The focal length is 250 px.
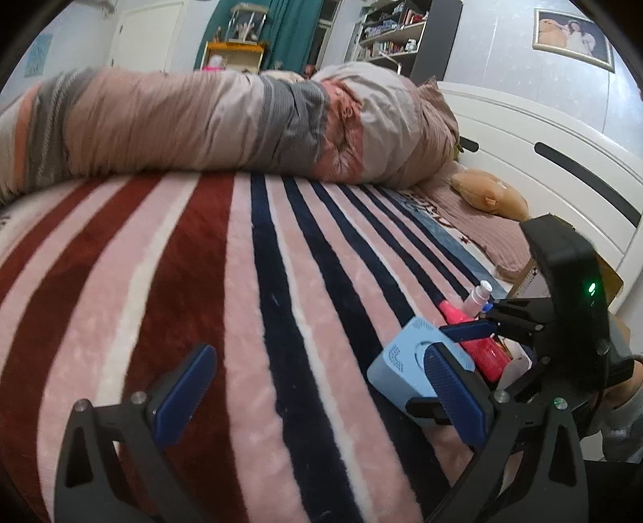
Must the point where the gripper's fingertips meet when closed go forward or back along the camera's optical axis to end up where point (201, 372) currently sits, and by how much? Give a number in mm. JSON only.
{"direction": "back", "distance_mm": 41}

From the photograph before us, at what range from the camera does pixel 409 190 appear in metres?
0.734

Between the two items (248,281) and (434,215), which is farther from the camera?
(434,215)

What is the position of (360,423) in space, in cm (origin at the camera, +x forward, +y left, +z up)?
(14.7, -2.8, -10.5)

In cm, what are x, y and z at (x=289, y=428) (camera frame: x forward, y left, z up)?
(13.3, 2.0, -9.9)

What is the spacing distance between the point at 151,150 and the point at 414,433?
1.838 feet

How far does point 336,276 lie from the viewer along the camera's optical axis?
0.278 m

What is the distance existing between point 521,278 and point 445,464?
0.981 feet

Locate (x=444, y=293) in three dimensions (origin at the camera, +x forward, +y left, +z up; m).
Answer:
(0.313, -0.172, -0.029)

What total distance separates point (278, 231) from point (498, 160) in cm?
102.2

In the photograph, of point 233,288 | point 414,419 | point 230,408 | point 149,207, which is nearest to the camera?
point 230,408

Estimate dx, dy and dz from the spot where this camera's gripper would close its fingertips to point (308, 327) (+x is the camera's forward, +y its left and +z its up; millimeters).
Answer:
(78, 10, -13)

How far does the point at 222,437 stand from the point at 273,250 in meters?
0.216

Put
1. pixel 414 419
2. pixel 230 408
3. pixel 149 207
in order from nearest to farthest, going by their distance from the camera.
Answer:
pixel 230 408
pixel 414 419
pixel 149 207

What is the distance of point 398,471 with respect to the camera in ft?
0.390

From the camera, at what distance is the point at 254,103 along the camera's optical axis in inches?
15.26

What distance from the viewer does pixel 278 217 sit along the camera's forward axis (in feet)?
1.204

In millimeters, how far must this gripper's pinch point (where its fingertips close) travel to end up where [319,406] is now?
61

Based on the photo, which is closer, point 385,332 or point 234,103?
point 385,332

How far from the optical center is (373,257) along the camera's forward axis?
338 mm

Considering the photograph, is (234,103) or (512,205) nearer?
(234,103)

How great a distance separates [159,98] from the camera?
0.949ft

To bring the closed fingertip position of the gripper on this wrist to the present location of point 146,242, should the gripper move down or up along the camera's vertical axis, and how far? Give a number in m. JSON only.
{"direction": "up", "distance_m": 0.069}

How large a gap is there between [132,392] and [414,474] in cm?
19.8

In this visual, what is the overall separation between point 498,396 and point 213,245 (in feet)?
0.944

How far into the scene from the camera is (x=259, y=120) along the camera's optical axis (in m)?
0.408

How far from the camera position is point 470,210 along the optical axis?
1.832 ft
